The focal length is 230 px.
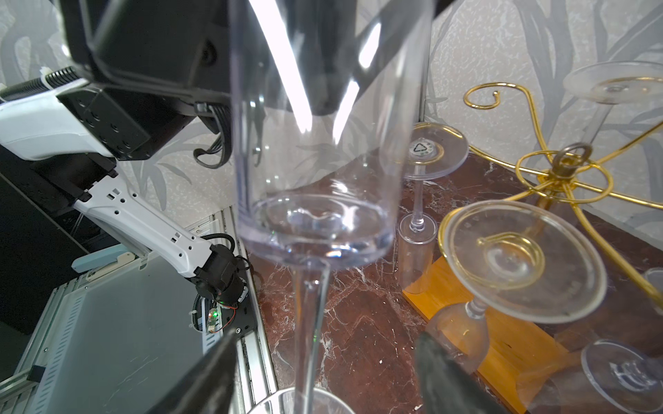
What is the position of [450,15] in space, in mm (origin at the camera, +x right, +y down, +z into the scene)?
(340, -483, 622)

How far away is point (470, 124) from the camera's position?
0.705 m

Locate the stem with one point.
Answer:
(308,323)

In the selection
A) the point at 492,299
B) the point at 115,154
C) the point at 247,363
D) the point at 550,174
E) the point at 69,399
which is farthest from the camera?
the point at 69,399

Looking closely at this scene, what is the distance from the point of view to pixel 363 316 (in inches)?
18.01

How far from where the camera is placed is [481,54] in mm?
592

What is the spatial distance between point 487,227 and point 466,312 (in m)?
0.084

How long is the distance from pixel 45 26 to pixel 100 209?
373 mm

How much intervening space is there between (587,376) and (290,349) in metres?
0.404

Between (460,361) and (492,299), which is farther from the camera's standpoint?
(460,361)

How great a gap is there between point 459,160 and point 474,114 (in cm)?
63.8

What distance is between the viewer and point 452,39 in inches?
25.33

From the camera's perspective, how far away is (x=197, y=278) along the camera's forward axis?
1.430 feet

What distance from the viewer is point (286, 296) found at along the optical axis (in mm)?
524

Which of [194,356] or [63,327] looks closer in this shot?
[194,356]

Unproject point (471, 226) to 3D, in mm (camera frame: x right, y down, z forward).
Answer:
(93, 10, 145)

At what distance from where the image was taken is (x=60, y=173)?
0.975ft

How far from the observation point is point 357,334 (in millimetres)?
439
